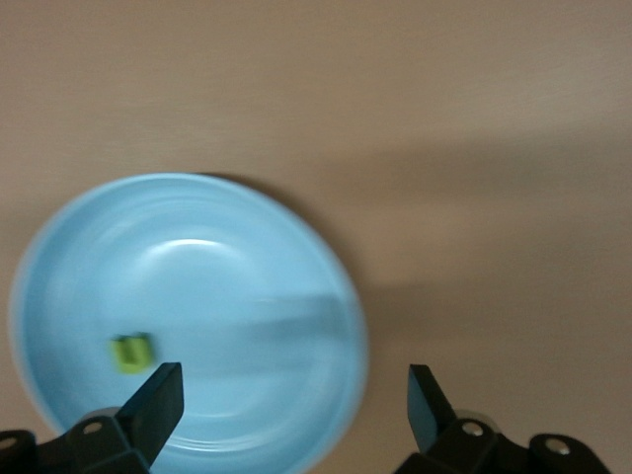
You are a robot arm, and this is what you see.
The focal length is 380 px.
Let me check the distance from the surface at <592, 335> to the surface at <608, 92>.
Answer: 13.8 cm
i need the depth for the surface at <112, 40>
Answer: 20.8 cm
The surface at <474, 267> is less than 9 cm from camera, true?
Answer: no
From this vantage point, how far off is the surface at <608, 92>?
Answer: 20.0 cm
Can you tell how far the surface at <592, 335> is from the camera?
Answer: 22.7 cm
